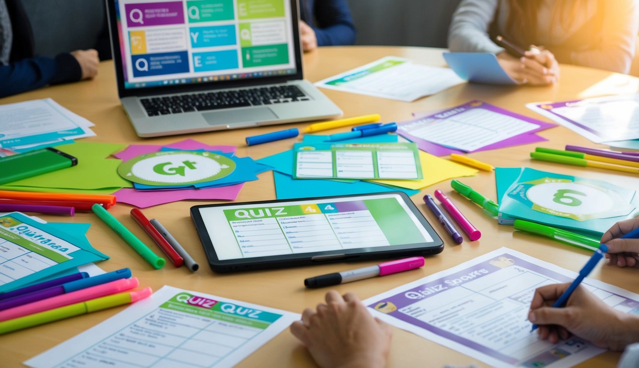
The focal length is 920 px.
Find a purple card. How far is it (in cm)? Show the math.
Position in the image: (444, 150)
Endpoints: (397, 131), (554, 126)
Size in pixels = √((554 − 397)² + (131 − 126)²) = 157 px
Actual size ≈ 22.1 cm
Depth = focal length × actual size / size in pixels = 920 × 22.1 / 157 = 129.5 cm
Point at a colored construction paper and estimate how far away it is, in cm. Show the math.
Position in the image: (325, 188)
Endpoints: (275, 185), (418, 191)
Size in pixels = √((418 − 275)² + (191 − 185)²) = 143 px
Actual size ≈ 17.5 cm
Depth = focal length × actual size / size in pixels = 920 × 17.5 / 143 = 112.6 cm
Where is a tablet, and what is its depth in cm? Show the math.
Position in the image: (313, 232)
Endpoints: (198, 234), (432, 228)
Size in pixels = √((432 − 198)² + (234 − 228)²) = 234 px
Actual size ≈ 25.7 cm
Depth = focal length × actual size / size in pixels = 920 × 25.7 / 234 = 101.0 cm
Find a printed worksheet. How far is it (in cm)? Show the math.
Position in the image: (393, 79)
Endpoints: (315, 84), (462, 79)
Size in pixels = √((462 − 315)² + (84 − 79)²) = 147 px
Actual size ≈ 24.6 cm
Depth = focal length × actual size / size in pixels = 920 × 24.6 / 147 = 154.0 cm
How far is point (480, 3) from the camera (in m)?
1.85
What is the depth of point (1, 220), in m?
1.04
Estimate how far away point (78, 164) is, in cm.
117.7
